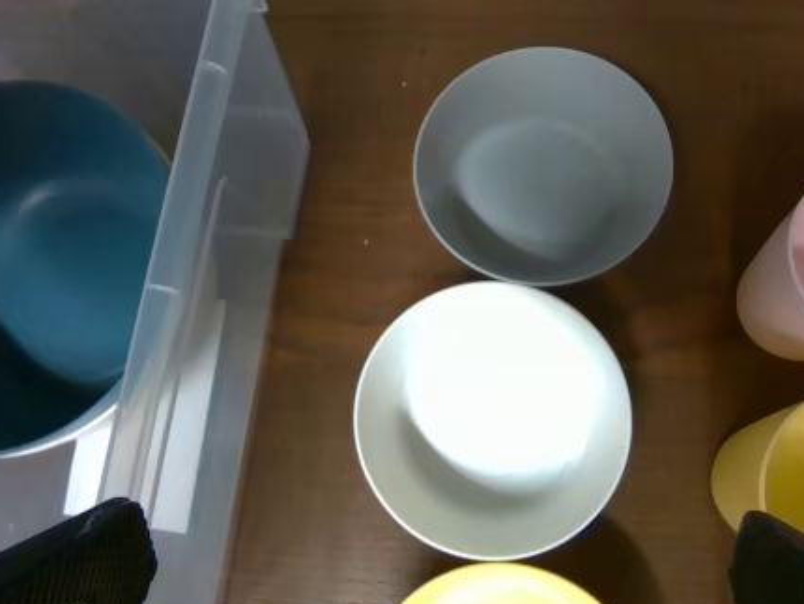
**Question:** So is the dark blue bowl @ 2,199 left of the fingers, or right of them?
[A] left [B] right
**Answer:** A

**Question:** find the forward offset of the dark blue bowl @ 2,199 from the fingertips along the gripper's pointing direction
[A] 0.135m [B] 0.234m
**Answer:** B

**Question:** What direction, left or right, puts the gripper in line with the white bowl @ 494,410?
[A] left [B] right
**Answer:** B

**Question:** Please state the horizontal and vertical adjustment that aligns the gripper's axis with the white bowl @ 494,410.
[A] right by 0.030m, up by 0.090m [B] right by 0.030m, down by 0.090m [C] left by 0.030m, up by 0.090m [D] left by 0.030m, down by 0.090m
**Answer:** B

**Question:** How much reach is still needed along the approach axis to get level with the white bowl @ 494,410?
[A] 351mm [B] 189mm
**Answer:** B

